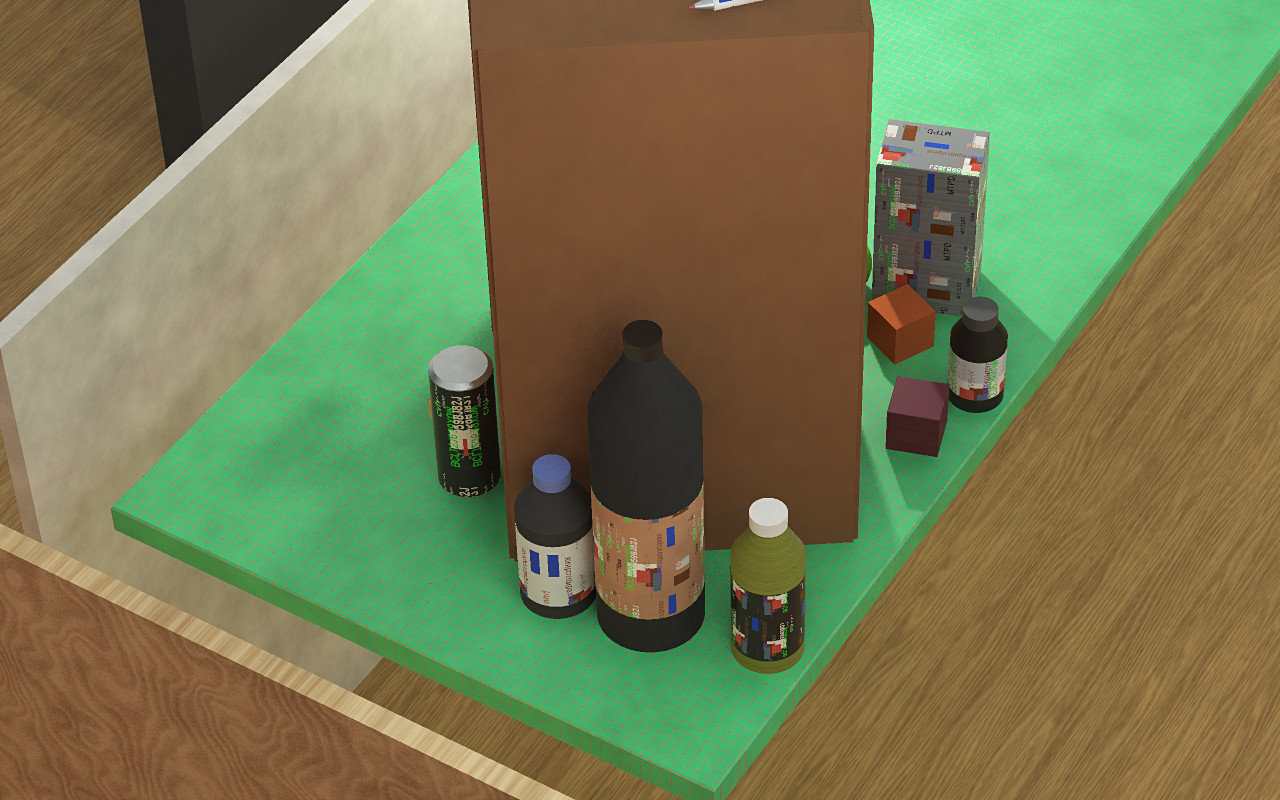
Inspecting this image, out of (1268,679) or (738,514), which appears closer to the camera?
(738,514)

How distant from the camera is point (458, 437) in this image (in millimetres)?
2779

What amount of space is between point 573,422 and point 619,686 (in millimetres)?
213

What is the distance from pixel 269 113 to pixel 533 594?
0.542 meters

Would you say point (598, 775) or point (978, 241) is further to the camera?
point (598, 775)

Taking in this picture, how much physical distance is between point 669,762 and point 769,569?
17.0cm

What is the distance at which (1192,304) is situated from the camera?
12.944 ft

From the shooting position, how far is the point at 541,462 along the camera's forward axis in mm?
2662

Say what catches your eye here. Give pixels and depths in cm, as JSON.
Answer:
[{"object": "box", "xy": [930, 212], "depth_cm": 290.1}, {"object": "cube", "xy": [917, 416], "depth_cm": 282.8}]

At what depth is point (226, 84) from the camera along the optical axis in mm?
4055

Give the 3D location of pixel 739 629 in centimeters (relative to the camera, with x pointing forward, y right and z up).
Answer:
(266.8, 7.9, -18.1)

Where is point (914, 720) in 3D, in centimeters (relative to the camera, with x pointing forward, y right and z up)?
(350.7, 28.5, -33.3)

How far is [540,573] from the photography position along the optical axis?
270.0 centimetres

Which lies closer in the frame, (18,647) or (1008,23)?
(18,647)

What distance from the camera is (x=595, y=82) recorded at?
243.1 centimetres

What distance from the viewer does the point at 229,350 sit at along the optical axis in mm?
3074

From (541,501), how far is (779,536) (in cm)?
19.6

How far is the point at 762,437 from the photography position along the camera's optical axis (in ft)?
8.845
